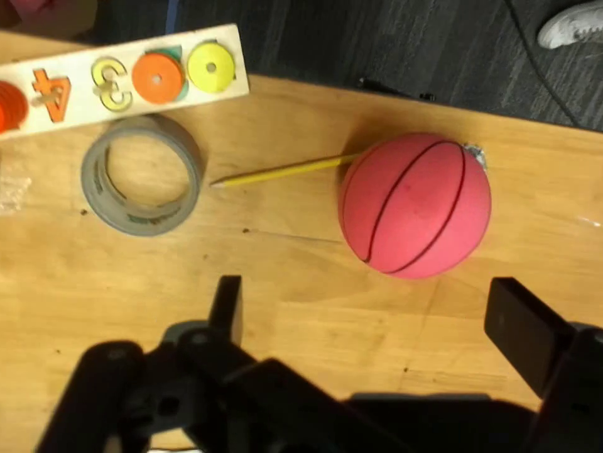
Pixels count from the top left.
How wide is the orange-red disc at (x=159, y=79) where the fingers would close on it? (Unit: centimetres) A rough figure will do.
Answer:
I'd put it at 4 cm.
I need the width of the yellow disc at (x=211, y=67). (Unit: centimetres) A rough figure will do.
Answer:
Probably around 4 cm.
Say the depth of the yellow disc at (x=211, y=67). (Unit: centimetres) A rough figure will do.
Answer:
Maybe 35 cm.
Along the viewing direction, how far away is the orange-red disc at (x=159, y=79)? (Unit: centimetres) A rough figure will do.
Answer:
Maybe 34 cm.
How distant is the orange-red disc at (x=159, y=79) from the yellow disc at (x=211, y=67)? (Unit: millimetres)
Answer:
Estimated: 41 mm.
